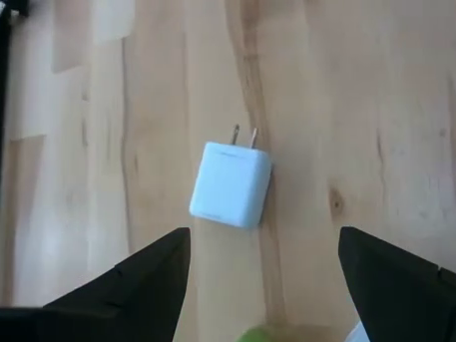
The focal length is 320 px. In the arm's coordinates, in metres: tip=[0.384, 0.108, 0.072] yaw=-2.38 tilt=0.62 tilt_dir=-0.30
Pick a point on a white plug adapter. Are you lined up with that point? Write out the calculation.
White plug adapter: at (231, 183)
Spot straight below the gripper: (303, 240)
Error right in the picture ≈ -0.035 m
Error up in the picture ≈ 0.031 m
Picture right, in the arm's axes = (cos(yaw), sin(yaw)) = (cos(-2.38), sin(-2.38)) = (-0.724, -0.690)
Picture up, in the arm's axes = (-sin(yaw), cos(yaw)) = (0.690, -0.724)
Move = error right × picture right + error up × picture up = -0.035 × (-0.724, -0.690) + 0.031 × (0.690, -0.724) = (0.047, 0.002) m
New position = tip + move = (0.384, 0.108) + (0.047, 0.002) = (0.431, 0.110) m
Length of the move = √(0.047² + 0.002²) = 0.047 m
Lined up (within 0.02 m)? 0.047 ≥ 0.02, so no
